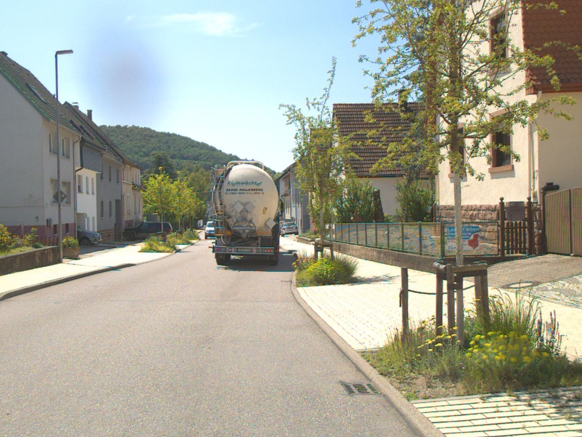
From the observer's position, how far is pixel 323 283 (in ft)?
61.1

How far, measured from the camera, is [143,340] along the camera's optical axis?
948cm

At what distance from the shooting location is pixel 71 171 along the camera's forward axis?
1723 inches

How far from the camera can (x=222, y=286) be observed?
18.8 meters

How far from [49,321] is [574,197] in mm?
12225

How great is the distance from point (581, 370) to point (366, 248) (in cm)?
2143

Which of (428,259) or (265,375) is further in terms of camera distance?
(428,259)

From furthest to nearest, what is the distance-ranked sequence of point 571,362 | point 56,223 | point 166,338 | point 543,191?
point 56,223, point 543,191, point 166,338, point 571,362

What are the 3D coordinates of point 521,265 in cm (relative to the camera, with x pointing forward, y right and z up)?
(1690, 548, -107)

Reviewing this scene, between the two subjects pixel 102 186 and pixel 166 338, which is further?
pixel 102 186

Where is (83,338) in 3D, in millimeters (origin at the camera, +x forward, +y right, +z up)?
(9751, -2943, -1621)

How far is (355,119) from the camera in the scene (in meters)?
49.7

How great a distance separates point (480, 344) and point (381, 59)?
2988mm

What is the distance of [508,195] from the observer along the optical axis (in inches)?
813

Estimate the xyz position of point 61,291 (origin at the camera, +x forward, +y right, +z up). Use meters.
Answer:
(17.25, -5.77, -1.75)

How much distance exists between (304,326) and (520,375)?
16.5 ft

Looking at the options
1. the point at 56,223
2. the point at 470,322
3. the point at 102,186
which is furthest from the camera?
the point at 102,186

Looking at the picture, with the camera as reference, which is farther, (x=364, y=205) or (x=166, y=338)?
(x=364, y=205)

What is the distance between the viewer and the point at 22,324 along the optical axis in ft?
37.1

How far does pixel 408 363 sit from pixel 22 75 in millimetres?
44521

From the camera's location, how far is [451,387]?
257 inches

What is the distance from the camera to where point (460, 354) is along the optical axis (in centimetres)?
697

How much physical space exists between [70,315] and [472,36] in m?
8.54
